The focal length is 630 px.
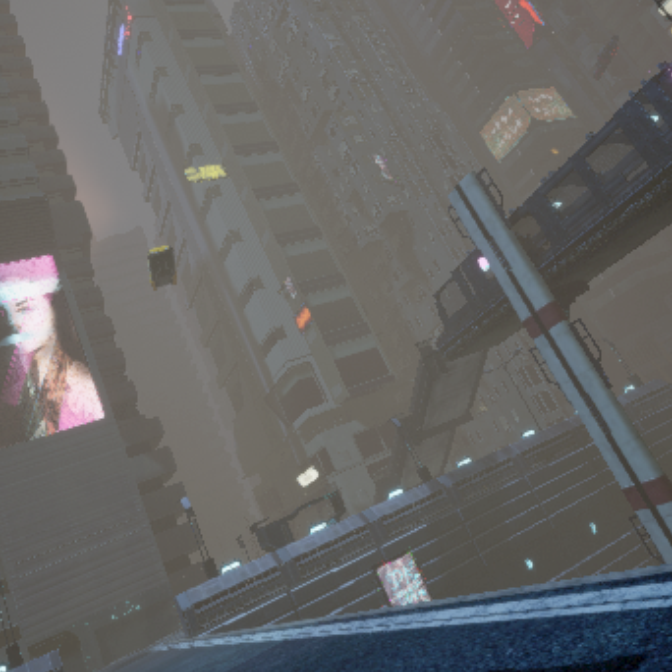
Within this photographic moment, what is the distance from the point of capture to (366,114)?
245ft

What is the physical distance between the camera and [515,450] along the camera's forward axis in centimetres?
4457

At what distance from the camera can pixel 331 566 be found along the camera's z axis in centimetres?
3573

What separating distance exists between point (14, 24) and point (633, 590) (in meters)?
73.5

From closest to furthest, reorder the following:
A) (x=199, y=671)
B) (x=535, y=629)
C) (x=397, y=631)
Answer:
1. (x=535, y=629)
2. (x=397, y=631)
3. (x=199, y=671)

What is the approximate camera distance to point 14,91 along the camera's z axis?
57.3 meters

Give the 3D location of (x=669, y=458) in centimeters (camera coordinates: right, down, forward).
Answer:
(2414, 890, 4871)

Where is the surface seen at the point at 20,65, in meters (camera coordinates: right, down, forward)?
(-31.24, -26.74, 58.81)

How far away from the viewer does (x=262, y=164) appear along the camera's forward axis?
69003 mm

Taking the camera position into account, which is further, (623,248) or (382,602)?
(382,602)

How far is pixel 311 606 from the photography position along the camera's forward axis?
111ft

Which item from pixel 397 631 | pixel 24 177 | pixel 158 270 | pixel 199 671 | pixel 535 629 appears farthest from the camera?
pixel 24 177

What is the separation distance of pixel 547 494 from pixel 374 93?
175ft

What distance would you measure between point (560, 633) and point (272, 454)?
220 ft

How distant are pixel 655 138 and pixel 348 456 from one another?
1610 inches

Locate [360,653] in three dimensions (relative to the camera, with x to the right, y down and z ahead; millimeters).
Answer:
(317, 4613, 9391)

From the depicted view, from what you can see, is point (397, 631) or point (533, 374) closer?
point (397, 631)

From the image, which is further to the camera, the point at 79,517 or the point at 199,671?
the point at 79,517

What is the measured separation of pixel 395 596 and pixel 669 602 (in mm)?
32553

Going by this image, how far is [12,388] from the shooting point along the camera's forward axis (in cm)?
6098

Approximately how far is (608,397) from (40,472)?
3507cm

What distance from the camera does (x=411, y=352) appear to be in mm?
79140

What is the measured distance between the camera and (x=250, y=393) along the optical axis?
237ft
